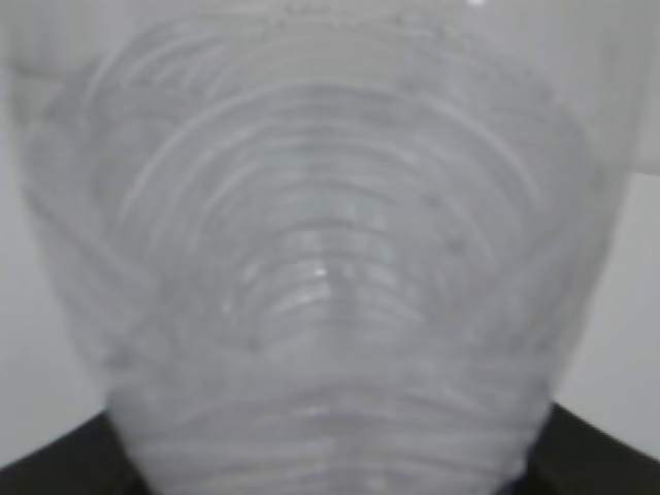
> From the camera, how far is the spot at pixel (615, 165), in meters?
0.422 m.
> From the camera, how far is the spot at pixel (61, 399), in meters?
0.253 m.
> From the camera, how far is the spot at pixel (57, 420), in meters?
0.245 m.
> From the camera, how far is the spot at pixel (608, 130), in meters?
0.416 m.
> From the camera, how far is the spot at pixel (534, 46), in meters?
0.388 m.
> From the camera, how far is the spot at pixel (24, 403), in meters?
0.250 m.
